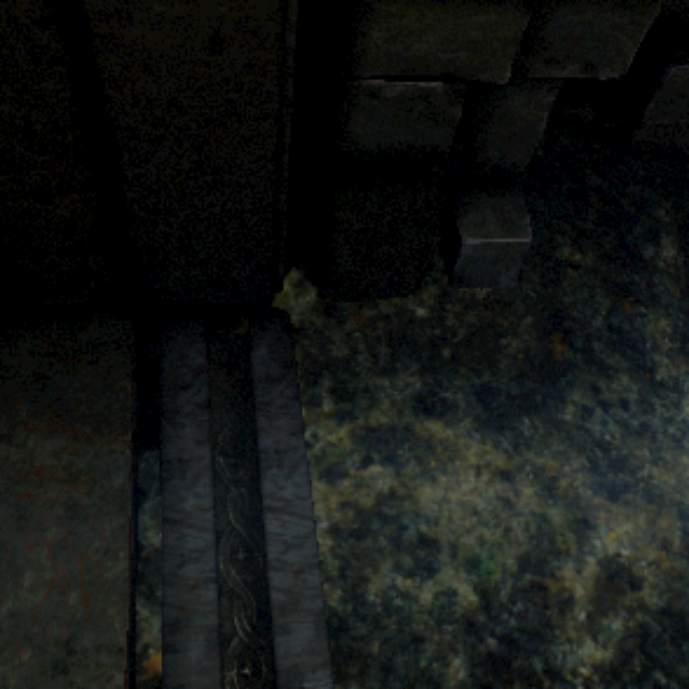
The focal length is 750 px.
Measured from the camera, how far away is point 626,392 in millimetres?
3067

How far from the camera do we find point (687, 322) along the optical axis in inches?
131

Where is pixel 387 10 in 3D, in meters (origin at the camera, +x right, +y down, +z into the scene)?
(0.14, -1.01, 2.24)

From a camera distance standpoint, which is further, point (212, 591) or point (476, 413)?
point (476, 413)

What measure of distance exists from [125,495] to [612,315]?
211cm

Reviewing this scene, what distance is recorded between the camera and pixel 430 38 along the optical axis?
2337 mm

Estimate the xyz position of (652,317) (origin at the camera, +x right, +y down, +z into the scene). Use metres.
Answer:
(1.42, -0.13, 3.30)

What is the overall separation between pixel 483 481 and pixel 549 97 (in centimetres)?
147

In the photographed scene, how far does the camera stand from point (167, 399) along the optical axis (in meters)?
2.79

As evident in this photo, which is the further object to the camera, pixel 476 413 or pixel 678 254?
pixel 678 254

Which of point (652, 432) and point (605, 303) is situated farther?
point (605, 303)

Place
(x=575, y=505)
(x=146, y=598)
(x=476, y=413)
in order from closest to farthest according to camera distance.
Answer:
1. (x=146, y=598)
2. (x=575, y=505)
3. (x=476, y=413)

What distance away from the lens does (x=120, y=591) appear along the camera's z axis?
2.40 m

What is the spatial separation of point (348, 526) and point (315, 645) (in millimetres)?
444

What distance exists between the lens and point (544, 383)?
3.01 m

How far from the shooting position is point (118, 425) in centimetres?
270

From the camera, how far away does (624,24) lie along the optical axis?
2.42 m

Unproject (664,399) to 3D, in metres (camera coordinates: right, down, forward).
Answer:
(1.38, 0.23, 3.08)

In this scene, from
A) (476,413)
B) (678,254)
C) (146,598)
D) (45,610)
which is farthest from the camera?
(678,254)

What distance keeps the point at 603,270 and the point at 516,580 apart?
1.48 metres

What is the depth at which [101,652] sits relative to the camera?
2.31m

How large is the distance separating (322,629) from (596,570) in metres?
1.00

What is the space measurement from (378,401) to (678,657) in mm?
1394
